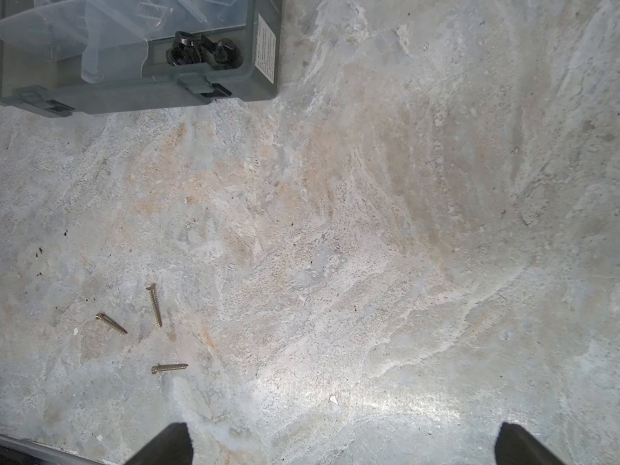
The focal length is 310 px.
Q1. Would you say pixel column 566, row 138 is behind pixel column 180, row 363, depth-wise, from the camera's view?
Options: Yes | No
A1. No

Q2. How far away does pixel column 613, row 199 sit from the point where this was shot?
Options: 17.7 cm | 8.7 cm
A2. 17.7 cm

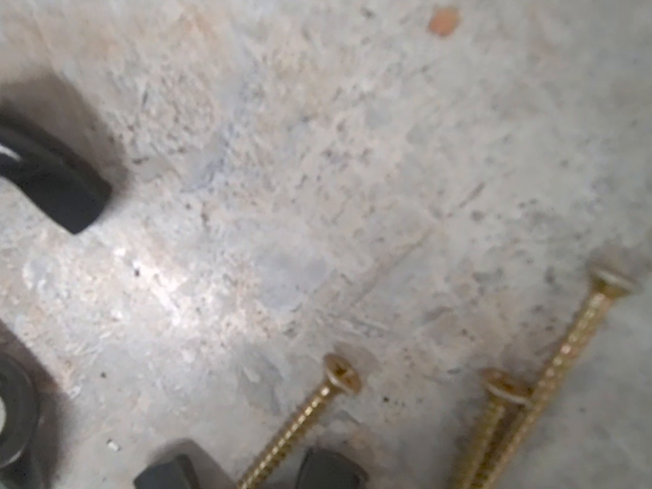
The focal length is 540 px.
Q3. How far away does pixel column 649, row 224 sit from the point where this was shot?
Options: 12.9 cm | 7.9 cm | 2.9 cm | 4.8 cm
A3. 7.9 cm

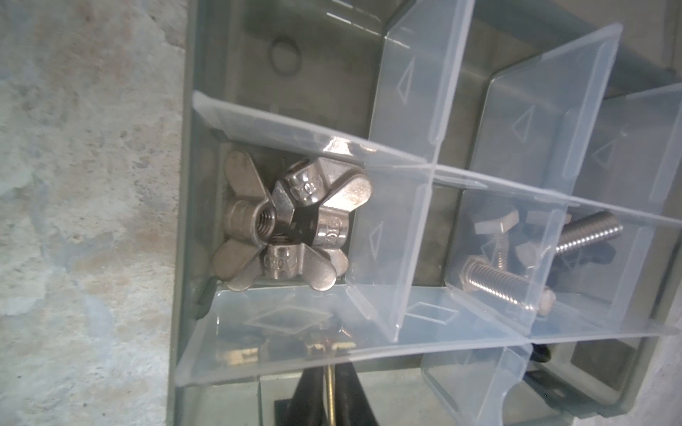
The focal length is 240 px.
Q4. How far away does pixel column 310, row 160 sit from the point where this was shot?
Options: 10.7 cm | 20.2 cm | 38.2 cm
A4. 10.7 cm

